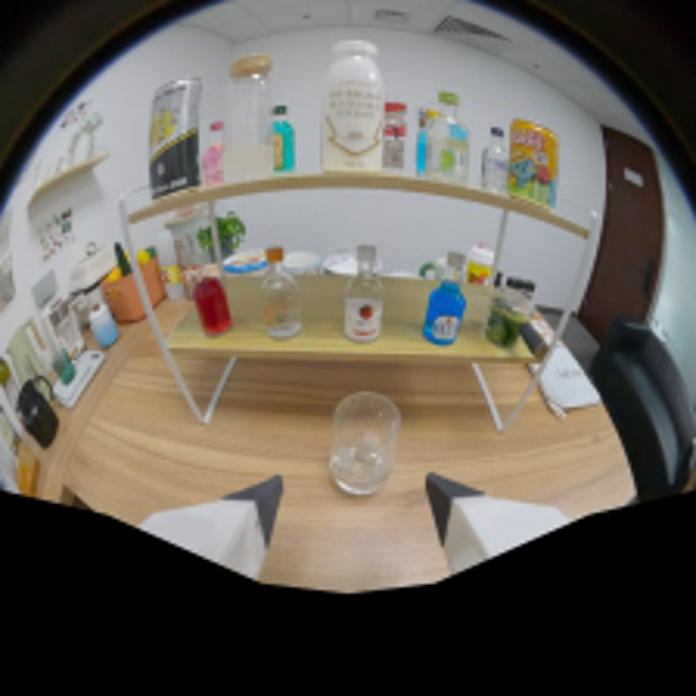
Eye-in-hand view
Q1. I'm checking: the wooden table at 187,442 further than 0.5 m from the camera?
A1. no

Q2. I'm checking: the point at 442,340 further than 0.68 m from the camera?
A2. no

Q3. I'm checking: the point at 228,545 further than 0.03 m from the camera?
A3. yes

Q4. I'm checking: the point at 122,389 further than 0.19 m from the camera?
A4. yes

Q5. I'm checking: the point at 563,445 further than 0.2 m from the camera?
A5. yes

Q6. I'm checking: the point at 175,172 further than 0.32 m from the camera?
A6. no

